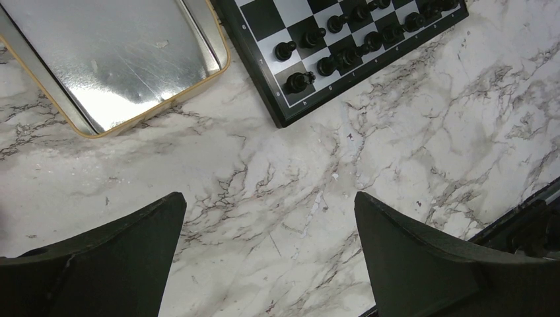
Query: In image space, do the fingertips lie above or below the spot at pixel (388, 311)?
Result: above
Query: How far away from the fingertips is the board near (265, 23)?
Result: roughly 6.9 inches
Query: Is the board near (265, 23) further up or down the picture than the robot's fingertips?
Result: up
